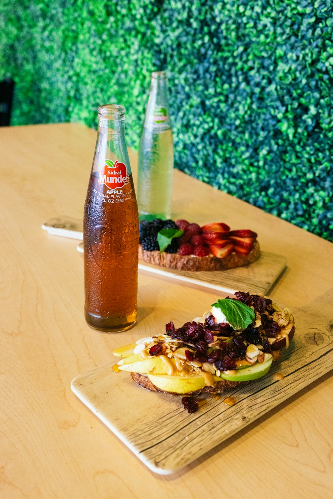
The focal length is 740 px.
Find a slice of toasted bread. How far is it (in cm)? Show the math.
Position in the image: (204, 390)
Endpoints: (137, 384), (279, 357)
Span in the image = sqrt((279 - 137)^2 + (384 - 357)^2) = 145 px
Actual span: about 13.9 cm
Depth = focal length * actual span / span in the image = 740 * 13.9 / 145 = 70.9 cm
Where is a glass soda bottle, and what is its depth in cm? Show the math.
Position in the image: (111, 230)
Endpoints: (111, 106), (111, 332)
Span in the image = 332 - 106 = 226 px
Actual span: about 23.8 cm
Depth = focal length * actual span / span in the image = 740 * 23.8 / 226 = 77.9 cm
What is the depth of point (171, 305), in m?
0.89
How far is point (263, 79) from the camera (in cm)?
116.6
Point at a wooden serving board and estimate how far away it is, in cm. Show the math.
Position in the image: (229, 277)
Endpoints: (77, 248), (279, 275)
Span in the image = sqrt((279 - 77)^2 + (275 - 248)^2) = 204 px
Actual span: about 26.2 cm
Depth = focal length * actual span / span in the image = 740 * 26.2 / 204 = 95.0 cm
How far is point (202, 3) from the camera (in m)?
1.25
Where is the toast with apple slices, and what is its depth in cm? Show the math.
Position in the image: (212, 348)
Endpoints: (115, 369), (293, 323)
Span in the image = sqrt((293 - 115)^2 + (369 - 323)^2) = 184 px
Actual span: about 17.9 cm
Depth = focal length * actual span / span in the image = 740 * 17.9 / 184 = 72.0 cm
